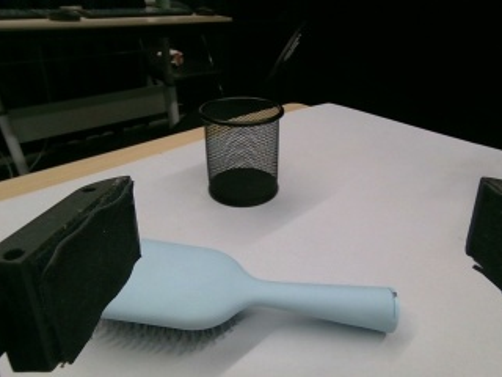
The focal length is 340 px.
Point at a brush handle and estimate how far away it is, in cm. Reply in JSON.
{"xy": [363, 307], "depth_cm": 23.0}
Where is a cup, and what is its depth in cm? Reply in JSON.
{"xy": [242, 178], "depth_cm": 36.2}
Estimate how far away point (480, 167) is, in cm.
48.6
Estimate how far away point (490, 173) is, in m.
0.467
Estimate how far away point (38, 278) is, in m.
0.058
